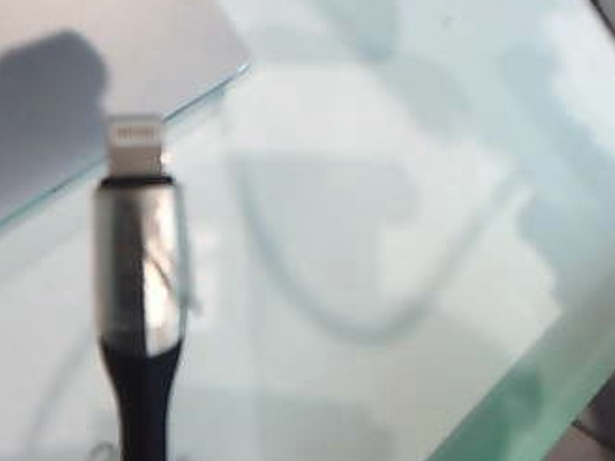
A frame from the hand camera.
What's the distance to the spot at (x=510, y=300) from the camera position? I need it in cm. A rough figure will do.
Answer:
around 36 cm
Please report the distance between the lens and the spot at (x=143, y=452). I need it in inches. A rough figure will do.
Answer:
around 4 in
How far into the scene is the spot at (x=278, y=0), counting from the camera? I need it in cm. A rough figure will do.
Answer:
around 33 cm
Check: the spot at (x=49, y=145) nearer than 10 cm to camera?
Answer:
nope
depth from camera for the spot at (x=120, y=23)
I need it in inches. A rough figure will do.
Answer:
around 11 in
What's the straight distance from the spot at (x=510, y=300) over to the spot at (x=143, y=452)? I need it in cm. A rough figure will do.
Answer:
around 29 cm
